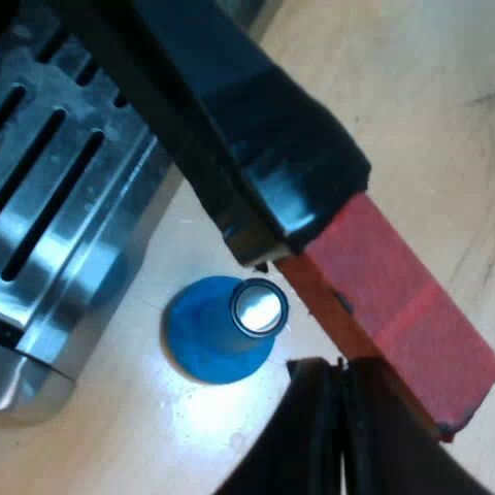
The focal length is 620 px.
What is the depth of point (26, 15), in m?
0.239
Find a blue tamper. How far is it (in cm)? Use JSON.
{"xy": [225, 322], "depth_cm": 24.0}
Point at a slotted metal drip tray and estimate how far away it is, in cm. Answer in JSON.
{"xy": [80, 179], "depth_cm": 23.4}
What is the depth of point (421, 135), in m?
0.370
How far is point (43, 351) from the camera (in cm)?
21.8
